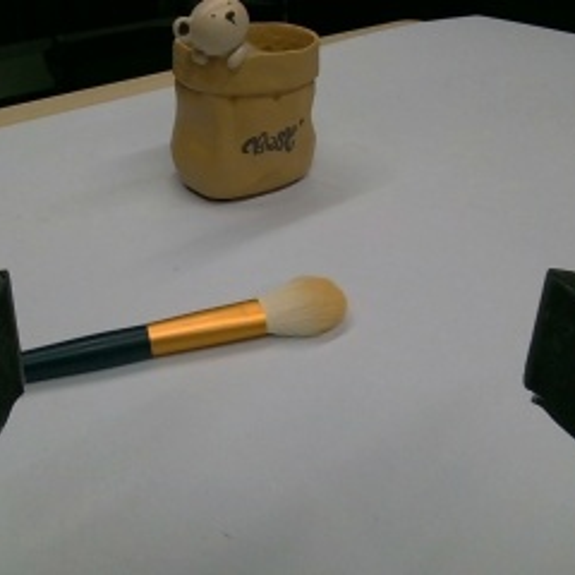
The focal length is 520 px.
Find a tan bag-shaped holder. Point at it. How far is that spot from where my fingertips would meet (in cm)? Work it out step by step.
Where the fingertips would meet: at (281, 322), depth ≈ 11.4 cm
Tan bag-shaped holder: at (245, 113), depth ≈ 26.2 cm
Forward = object depth - fingertip depth = 26.2 - 11.4 = 14.8 cm
Right of the fingertips ≈ -0.5 cm
Down from the fingertips ≈ -9.5 cm
Distance = √(forward² + right² + down²) = √(14.8² + (-0.5)² + (-9.5)²) = 17.6 cm
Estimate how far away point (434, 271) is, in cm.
23.6
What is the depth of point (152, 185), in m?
0.304
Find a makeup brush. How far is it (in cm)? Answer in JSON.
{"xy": [192, 329], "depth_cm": 19.9}
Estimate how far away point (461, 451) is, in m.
0.164
